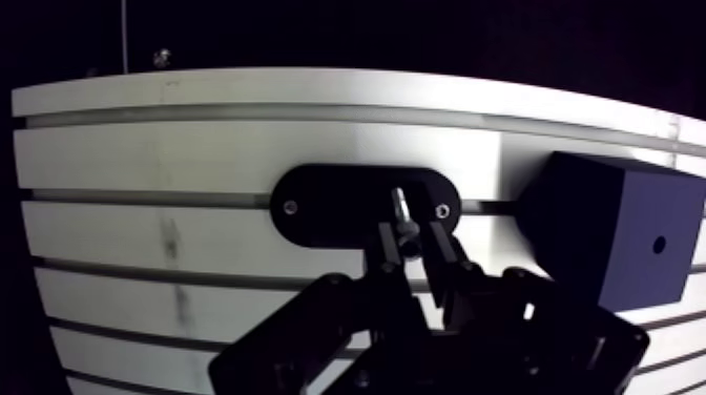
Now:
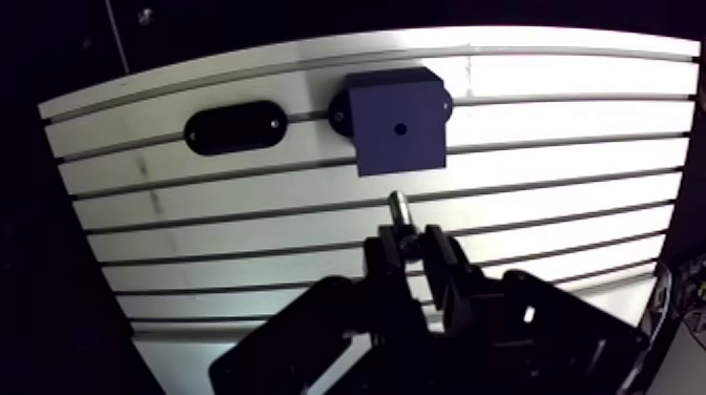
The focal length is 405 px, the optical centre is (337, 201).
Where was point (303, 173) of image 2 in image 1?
hidden
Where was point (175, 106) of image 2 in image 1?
[262, 146]
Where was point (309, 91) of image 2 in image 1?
[499, 168]
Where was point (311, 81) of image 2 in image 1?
[505, 151]
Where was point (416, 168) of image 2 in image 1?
[653, 301]
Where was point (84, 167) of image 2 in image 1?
[67, 217]
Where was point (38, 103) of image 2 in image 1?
[13, 88]
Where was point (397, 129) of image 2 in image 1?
[655, 245]
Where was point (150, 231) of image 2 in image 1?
[162, 348]
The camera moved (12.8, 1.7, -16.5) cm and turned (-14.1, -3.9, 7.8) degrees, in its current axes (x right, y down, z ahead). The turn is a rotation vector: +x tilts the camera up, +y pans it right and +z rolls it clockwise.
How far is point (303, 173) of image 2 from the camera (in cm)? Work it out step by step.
Match in image 1: hidden, so can't triangulate
Depth by eye ≈ 40.7 cm
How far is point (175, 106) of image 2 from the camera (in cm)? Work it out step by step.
Match in image 1: (262, 146)
Lens distortion: too large to triangulate
Depth by eye ≈ 37.3 cm
